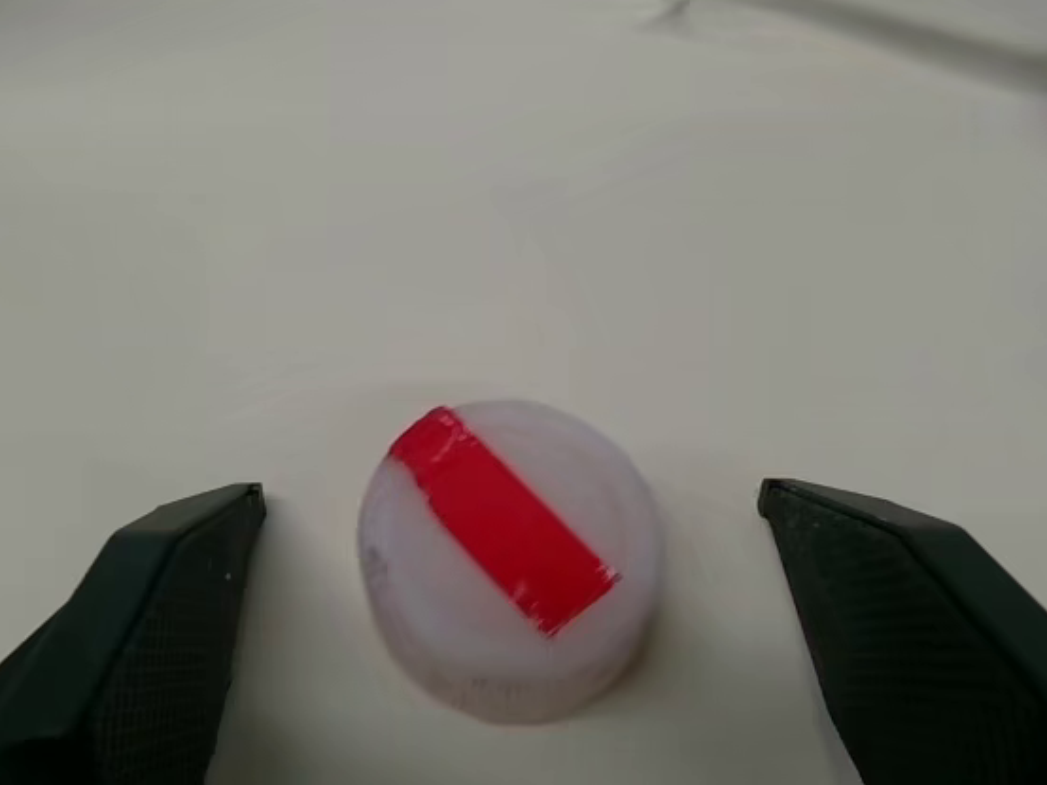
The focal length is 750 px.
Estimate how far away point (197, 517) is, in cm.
7.8
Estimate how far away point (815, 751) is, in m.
0.086
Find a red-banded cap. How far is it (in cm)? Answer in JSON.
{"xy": [509, 557], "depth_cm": 8.4}
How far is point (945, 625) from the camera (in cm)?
6.5
